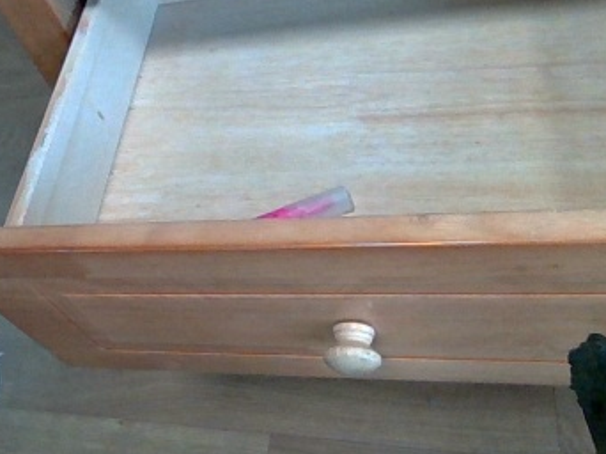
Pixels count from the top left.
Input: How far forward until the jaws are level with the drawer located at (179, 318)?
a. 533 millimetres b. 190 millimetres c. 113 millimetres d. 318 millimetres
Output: b.
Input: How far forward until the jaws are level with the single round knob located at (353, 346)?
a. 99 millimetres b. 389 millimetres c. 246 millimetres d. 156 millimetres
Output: d.
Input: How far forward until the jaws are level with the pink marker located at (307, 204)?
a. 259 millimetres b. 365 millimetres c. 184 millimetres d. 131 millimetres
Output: a.
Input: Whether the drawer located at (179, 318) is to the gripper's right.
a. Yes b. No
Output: b.
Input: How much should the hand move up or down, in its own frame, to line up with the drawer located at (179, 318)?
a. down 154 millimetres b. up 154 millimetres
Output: a.
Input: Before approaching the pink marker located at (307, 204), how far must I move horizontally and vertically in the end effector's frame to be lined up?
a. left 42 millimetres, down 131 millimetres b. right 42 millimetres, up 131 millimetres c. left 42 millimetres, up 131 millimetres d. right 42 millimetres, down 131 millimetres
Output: d.
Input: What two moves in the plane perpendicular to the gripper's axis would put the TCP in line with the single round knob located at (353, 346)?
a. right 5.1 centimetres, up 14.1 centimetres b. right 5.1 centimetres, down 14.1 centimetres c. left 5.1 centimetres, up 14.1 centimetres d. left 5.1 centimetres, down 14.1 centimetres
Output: b.
